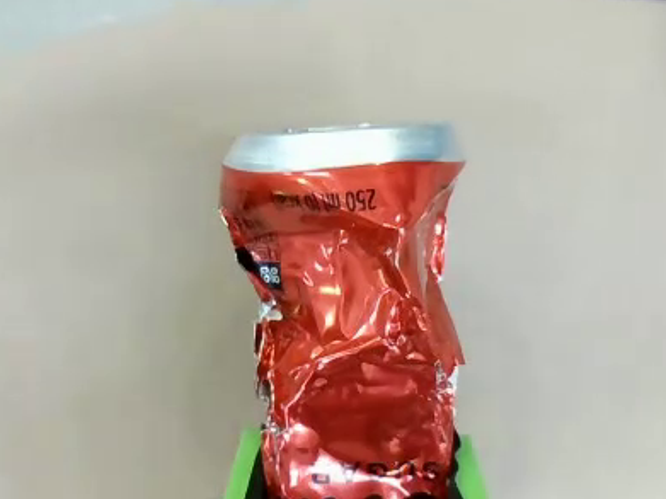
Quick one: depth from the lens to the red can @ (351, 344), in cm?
12.4

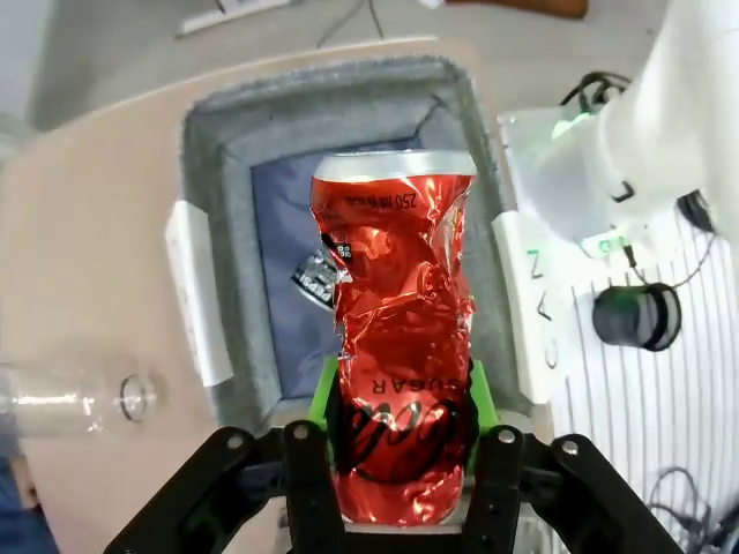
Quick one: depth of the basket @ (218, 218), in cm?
32.3

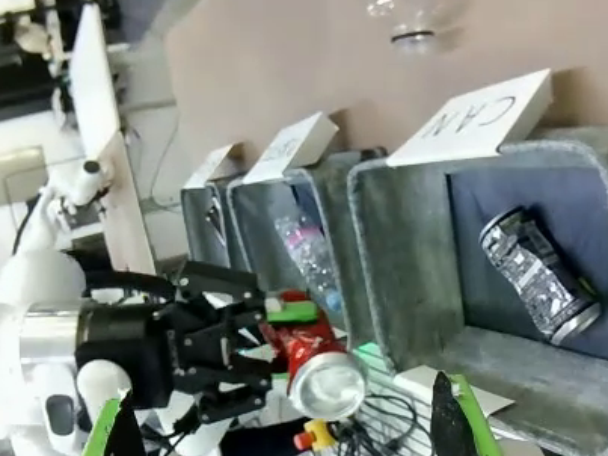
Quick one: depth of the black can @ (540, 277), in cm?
41.2

